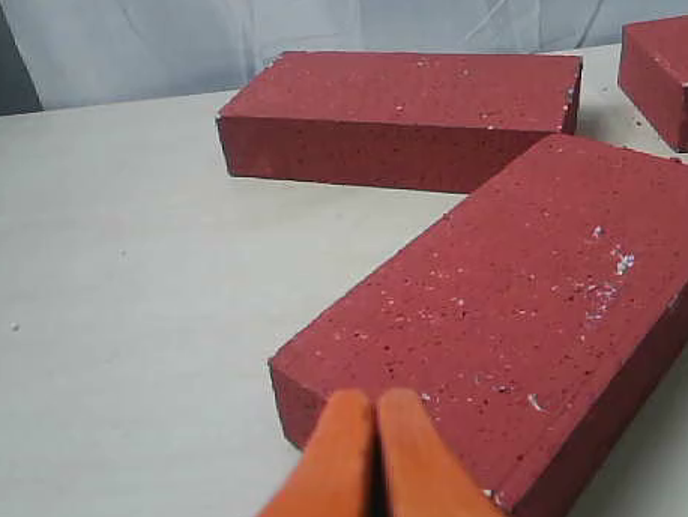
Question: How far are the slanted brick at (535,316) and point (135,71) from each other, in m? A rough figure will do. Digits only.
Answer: 0.52

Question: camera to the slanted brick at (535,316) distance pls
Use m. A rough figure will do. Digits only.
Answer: 0.31

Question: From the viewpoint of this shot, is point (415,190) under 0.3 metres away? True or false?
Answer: false

